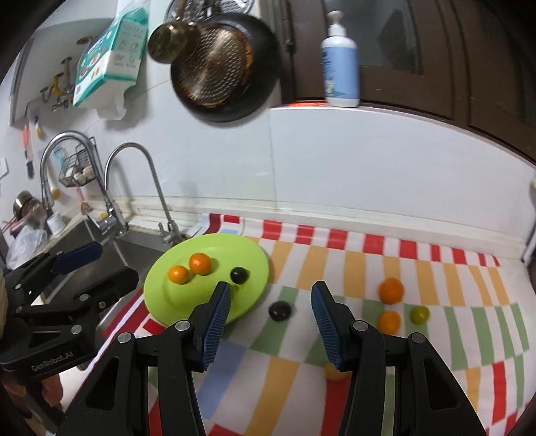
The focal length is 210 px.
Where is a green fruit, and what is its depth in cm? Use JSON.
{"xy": [419, 315], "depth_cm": 21.6}
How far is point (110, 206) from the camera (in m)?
0.487
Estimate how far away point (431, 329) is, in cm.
20.7
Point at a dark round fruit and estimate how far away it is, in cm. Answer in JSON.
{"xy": [280, 311], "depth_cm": 25.6}
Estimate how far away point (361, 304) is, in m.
0.272
